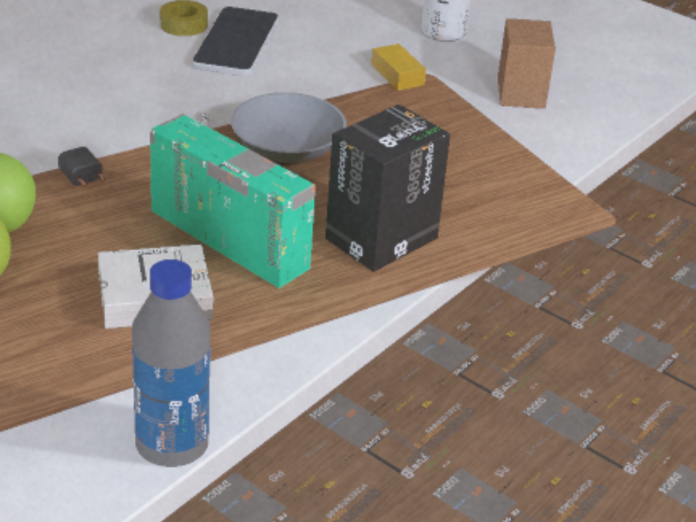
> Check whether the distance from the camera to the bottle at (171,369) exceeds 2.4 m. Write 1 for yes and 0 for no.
0
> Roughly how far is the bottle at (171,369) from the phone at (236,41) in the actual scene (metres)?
0.67 m
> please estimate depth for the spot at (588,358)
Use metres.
2.51 m
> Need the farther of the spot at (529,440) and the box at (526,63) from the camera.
the spot at (529,440)
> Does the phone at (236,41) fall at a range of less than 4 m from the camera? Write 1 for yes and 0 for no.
1
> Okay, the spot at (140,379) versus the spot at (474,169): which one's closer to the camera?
the spot at (140,379)
